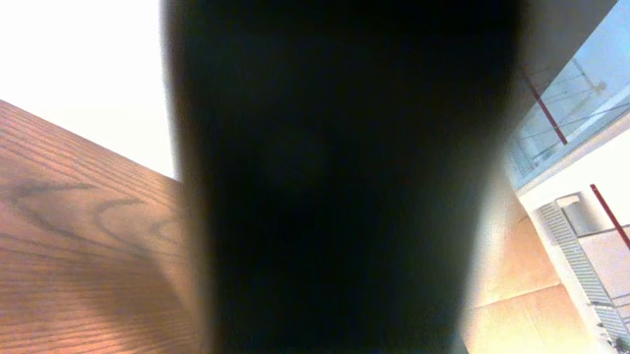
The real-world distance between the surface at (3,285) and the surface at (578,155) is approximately 2.9 m.
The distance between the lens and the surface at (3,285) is 0.3 m.
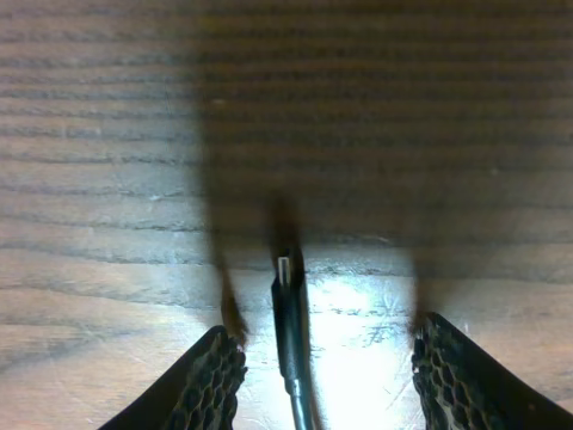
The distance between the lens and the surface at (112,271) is 0.1 m.
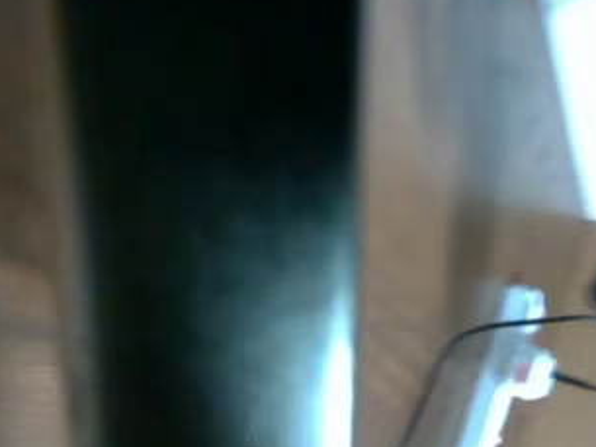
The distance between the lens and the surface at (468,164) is 0.5 m.
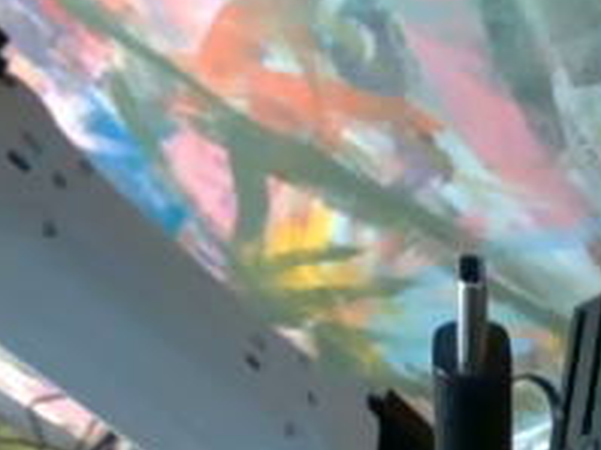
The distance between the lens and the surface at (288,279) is 1.4 m.
